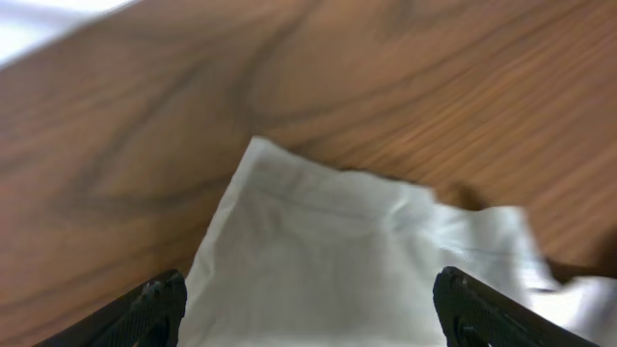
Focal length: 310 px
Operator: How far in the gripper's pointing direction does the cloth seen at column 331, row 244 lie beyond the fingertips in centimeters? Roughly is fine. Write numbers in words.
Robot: four centimetres
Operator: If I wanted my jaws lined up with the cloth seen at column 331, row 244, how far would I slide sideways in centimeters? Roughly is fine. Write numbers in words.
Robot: right one centimetre
